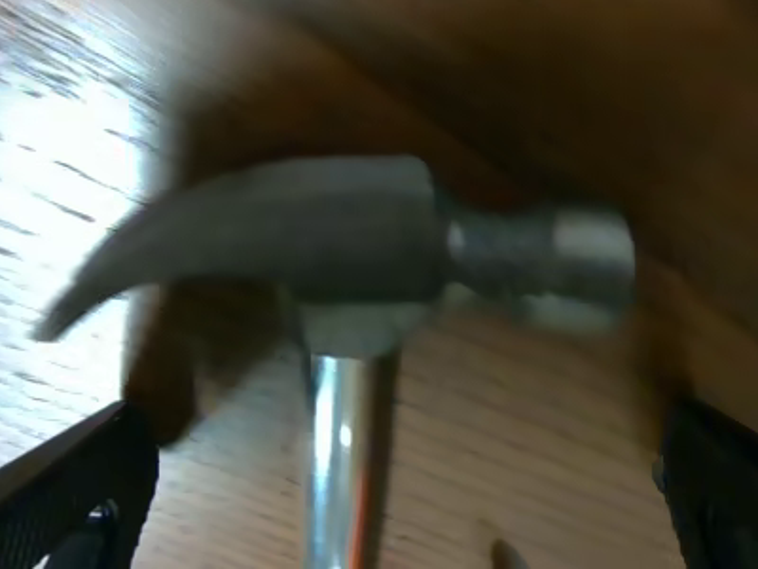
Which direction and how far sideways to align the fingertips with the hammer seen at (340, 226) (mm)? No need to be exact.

left 6mm

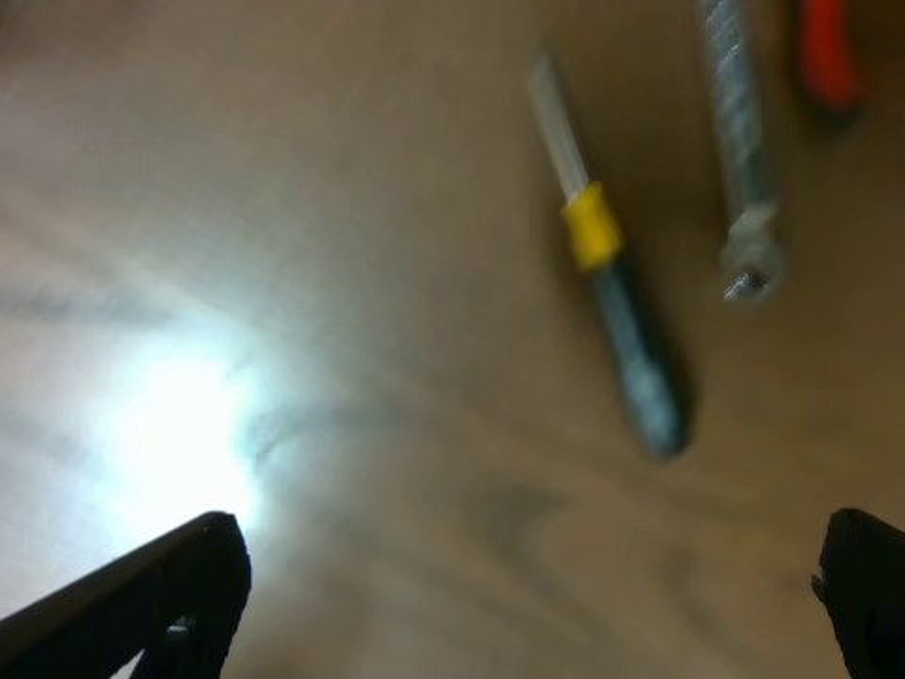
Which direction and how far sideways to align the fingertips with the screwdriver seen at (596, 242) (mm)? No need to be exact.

right 25mm

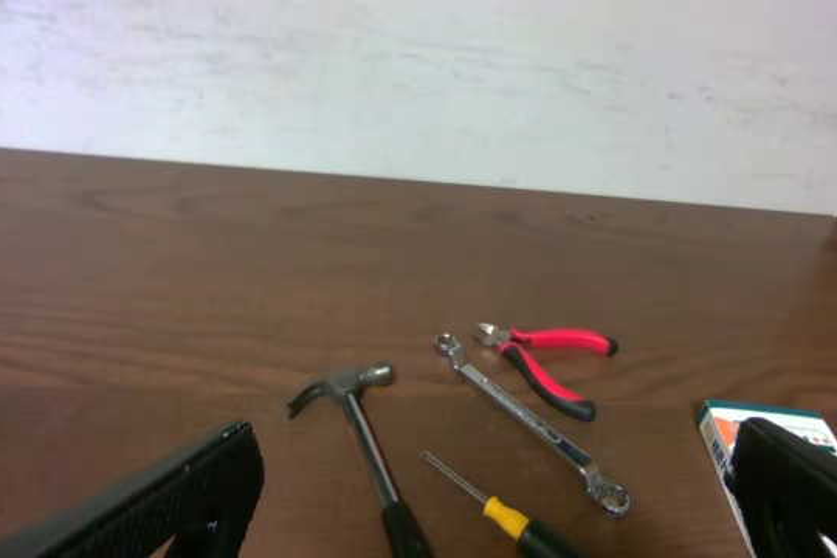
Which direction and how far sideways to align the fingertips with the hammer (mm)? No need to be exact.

left 89mm

